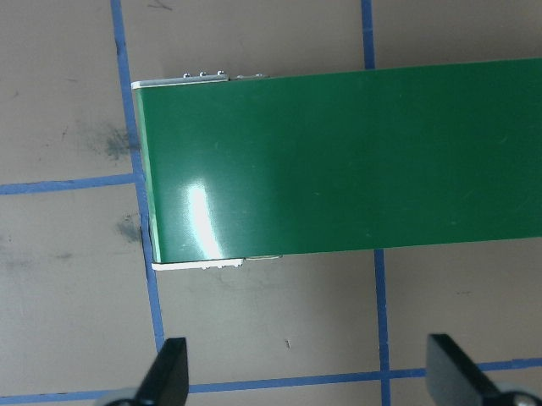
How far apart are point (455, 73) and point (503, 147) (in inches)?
2.99

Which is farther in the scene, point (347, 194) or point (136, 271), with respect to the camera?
point (136, 271)

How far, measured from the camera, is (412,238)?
339mm

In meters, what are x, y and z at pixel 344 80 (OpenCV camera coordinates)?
(0.056, -0.099, 0.324)

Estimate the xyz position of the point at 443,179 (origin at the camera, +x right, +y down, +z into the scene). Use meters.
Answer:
(0.143, -0.018, 0.334)

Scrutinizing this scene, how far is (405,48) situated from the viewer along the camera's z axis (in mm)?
382

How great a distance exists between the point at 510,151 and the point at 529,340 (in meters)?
0.233

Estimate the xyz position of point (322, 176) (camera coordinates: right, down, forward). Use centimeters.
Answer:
(4.0, -2.1, 33.5)

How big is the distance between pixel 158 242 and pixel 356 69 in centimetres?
25.0

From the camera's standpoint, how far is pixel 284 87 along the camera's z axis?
0.325 meters

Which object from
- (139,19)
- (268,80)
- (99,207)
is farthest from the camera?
(99,207)

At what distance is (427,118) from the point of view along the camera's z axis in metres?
0.328

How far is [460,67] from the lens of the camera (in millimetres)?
323

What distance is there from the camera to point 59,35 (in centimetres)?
38.3

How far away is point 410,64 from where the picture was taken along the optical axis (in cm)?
38.5

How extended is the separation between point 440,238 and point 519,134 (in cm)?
10.9

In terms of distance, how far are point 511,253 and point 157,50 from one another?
42.1 cm

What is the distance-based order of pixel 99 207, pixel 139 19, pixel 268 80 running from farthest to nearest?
pixel 99 207 → pixel 139 19 → pixel 268 80

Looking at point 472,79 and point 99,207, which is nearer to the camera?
point 472,79

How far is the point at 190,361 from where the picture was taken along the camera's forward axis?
0.436 metres

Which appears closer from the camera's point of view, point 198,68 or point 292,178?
point 292,178

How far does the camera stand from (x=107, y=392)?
443mm

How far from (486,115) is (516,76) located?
3.9 centimetres
